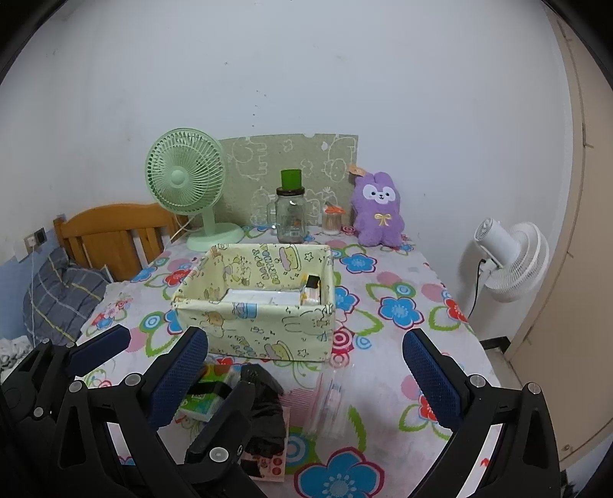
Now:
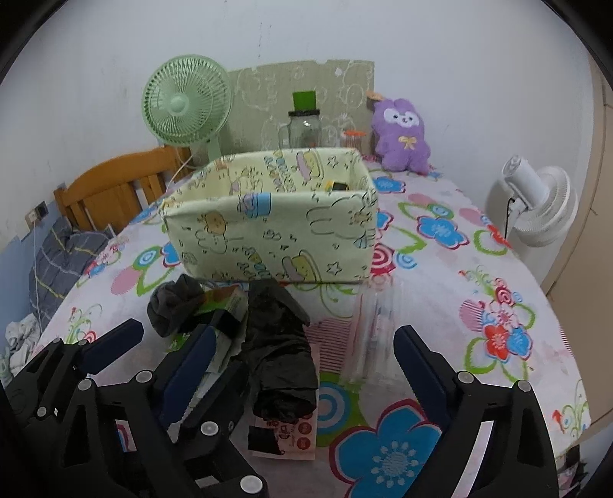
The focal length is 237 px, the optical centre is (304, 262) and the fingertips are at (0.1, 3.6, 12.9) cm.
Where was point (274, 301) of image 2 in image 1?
[258, 381]
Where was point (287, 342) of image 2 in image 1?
[266, 408]
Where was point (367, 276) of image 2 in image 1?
[328, 358]
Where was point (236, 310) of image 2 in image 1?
[231, 381]
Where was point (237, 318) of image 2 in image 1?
[231, 387]
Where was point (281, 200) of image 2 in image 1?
[264, 310]
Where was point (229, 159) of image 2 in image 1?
[223, 247]
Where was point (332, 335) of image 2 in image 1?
[299, 401]
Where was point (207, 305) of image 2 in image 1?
[209, 375]
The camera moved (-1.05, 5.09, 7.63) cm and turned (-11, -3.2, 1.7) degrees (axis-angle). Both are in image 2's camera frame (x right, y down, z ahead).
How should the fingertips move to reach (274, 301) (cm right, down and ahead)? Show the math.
In image 1: (258, 381)
Lens distortion: too large to triangulate
Depth ≈ 15.7 cm
Right of the camera = (x − centre x) × depth ÷ focal length = (274 − 304) × 15.7 ÷ 237 = -2.0 cm
Down from the camera = (y − centre y) × depth ÷ focal length = (301 − 262) × 15.7 ÷ 237 = 2.6 cm
From the fingertips = (right, down, depth) − fingertips = (-2.0, 2.6, 15.7) − (0.1, 3.6, 12.9) = (-2.1, -1.0, 2.8) cm
Between the fingers? no
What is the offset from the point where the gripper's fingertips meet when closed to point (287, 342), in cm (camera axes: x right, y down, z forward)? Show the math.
In image 1: (266, 408)
Lens distortion: too large to triangulate
Depth ≈ 14.3 cm
Right of the camera ≈ -1.1 cm
Down from the camera ≈ 5.1 cm
From the fingertips = (right, down, depth) − fingertips = (-1.1, 5.1, 14.3) − (0.1, 3.6, 12.9) = (-1.2, 1.5, 1.4) cm
Between the fingers? maybe
